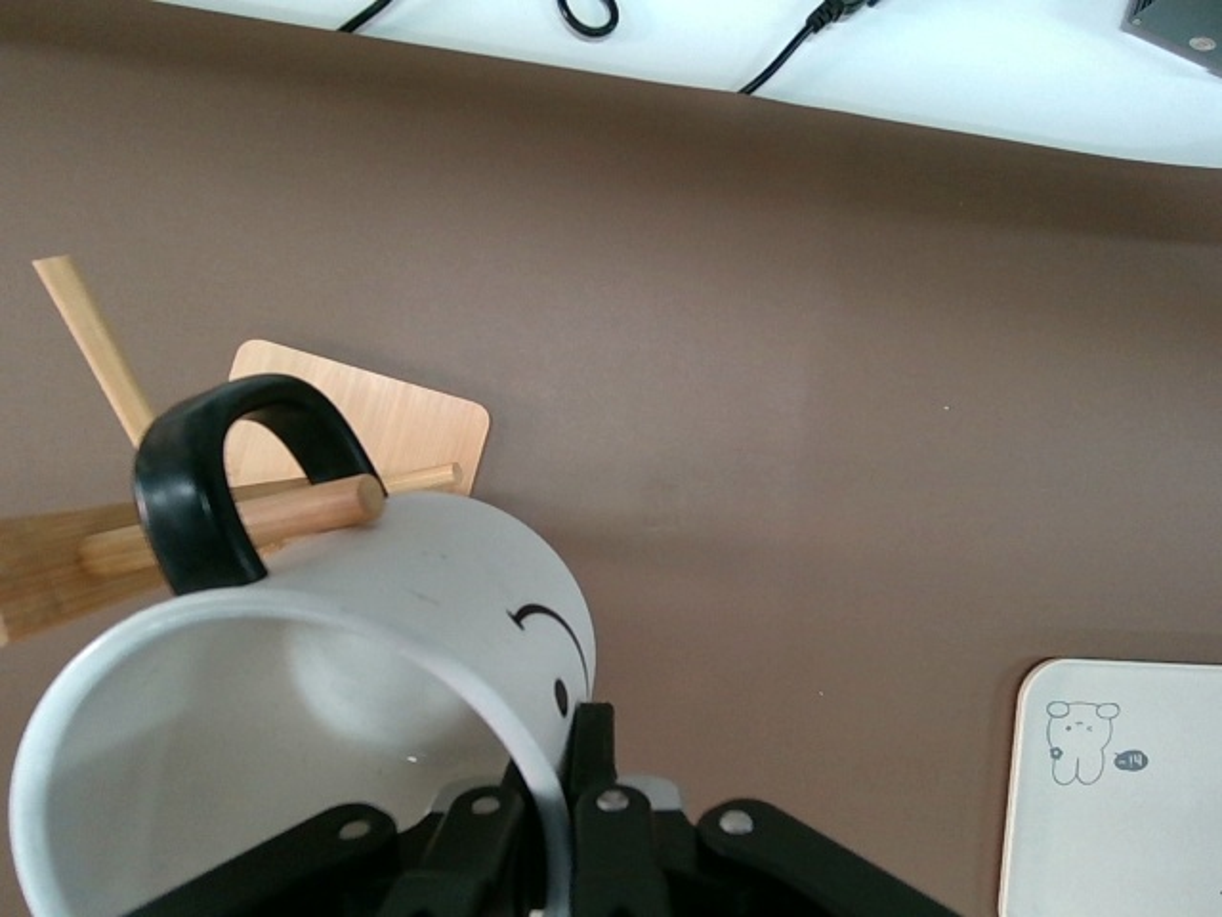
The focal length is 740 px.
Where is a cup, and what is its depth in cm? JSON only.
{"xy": [409, 654], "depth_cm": 11.9}
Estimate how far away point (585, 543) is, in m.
0.50
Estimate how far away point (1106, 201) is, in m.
0.54
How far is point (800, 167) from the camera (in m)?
0.51
